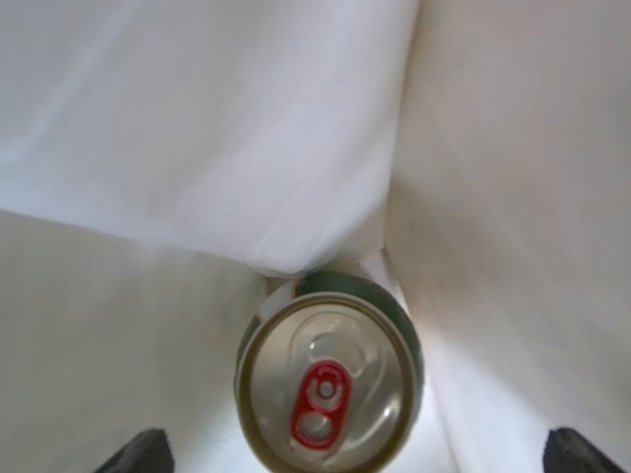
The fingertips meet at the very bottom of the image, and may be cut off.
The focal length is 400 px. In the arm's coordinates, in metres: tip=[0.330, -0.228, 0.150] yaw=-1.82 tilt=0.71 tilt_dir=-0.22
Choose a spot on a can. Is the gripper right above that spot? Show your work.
Can: pixel (328, 360)
Where the gripper would land: (358, 431)
Error right in the picture ≈ -0.009 m
Error up in the picture ≈ 0.019 m
Picture right, in the arm's axes = (cos(yaw), sin(yaw)) = (cos(-1.82), sin(-1.82)) = (-0.247, -0.969)
Picture up, in the arm's axes = (-sin(yaw), cos(yaw)) = (0.969, -0.247)
Move = error right × picture right + error up × picture up = -0.009 × (-0.247, -0.969) + 0.019 × (0.969, -0.247) = (0.021, 0.004) m
New position = tip + move = (0.330, -0.228) + (0.021, 0.004) = (0.351, -0.224) m
Distance to move = √(0.021² + 0.004²) = 0.021 m
Lined up (within 0.02 m)? 0.021 ≥ 0.02, so no
